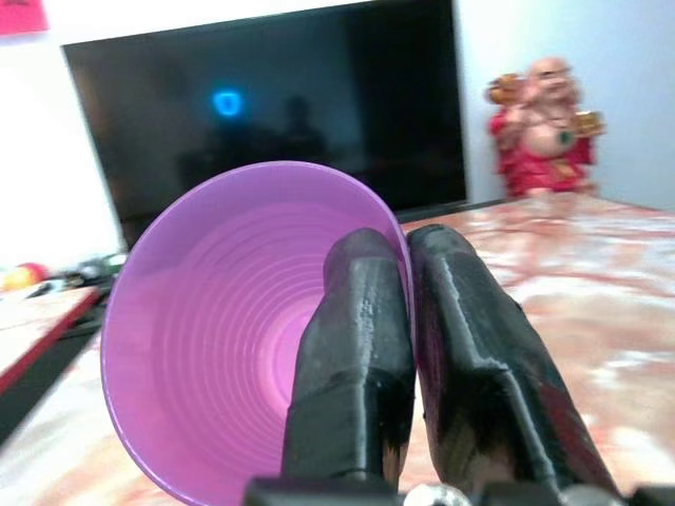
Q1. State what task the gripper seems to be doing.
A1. Gripping a purple cup by its rim

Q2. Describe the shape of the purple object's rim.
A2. Round

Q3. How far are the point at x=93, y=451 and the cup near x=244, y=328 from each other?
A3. Approximately 30 cm

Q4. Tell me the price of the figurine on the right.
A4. Can't tell from the photo

